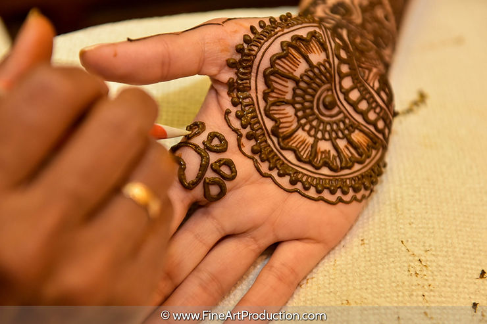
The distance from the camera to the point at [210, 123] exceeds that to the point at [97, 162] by 8.3 cm.
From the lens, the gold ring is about 21.7 cm away.
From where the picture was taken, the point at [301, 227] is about 28.8 cm away.
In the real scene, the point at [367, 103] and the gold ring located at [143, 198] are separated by 14.6 cm, point to point.
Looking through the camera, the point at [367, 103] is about 31.4 cm away.
